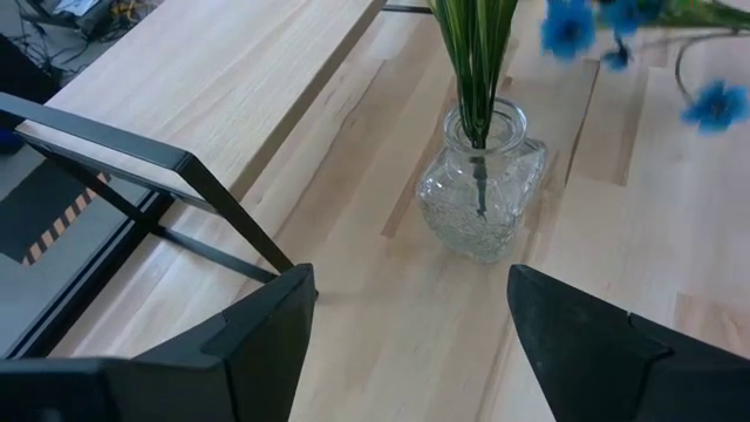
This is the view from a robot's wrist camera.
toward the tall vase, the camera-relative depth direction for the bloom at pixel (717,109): closer
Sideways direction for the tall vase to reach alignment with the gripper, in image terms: left.
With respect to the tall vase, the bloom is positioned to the right in the frame.
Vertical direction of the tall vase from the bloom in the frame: down
